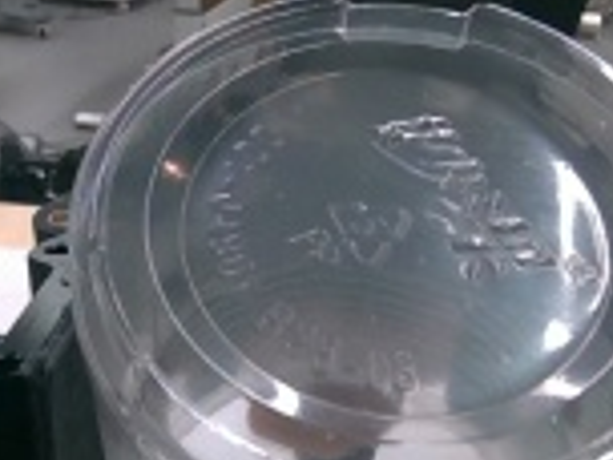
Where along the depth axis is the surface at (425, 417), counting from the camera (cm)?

Roughly 7.5 centimetres.

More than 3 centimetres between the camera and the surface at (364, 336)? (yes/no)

Yes

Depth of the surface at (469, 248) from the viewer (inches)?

The depth is 3.3 inches.

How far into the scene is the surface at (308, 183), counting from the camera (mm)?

About 87 millimetres.

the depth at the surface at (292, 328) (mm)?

79 millimetres.

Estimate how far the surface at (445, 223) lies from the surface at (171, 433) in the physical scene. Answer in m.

I'd say 0.033 metres.

